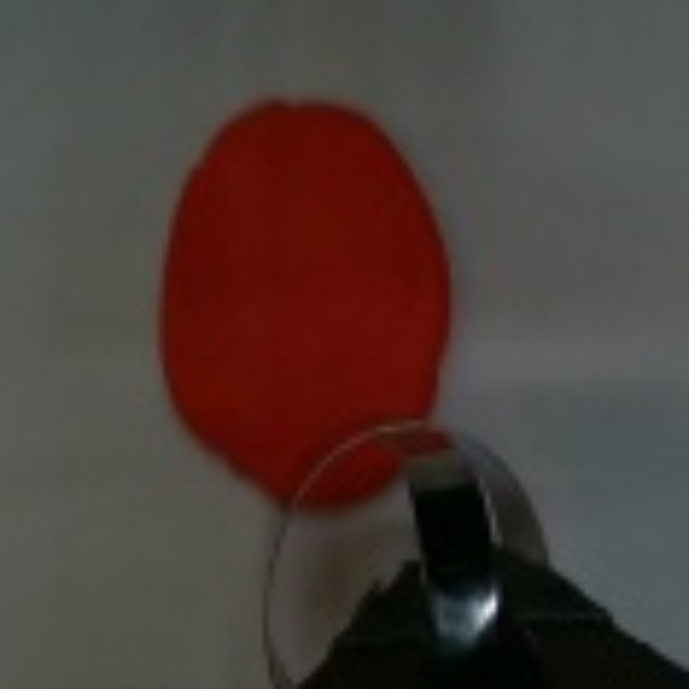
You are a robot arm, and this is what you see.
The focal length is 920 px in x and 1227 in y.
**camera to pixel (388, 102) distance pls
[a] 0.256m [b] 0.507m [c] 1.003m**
[a]

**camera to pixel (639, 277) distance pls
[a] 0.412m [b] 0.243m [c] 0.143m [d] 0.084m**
[b]

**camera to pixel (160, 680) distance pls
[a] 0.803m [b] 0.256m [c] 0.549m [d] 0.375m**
[b]

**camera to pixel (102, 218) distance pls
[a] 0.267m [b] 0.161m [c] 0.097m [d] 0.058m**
[a]

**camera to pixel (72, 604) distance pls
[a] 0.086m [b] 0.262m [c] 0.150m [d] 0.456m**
[b]

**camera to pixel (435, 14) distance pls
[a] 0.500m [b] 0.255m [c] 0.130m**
[b]

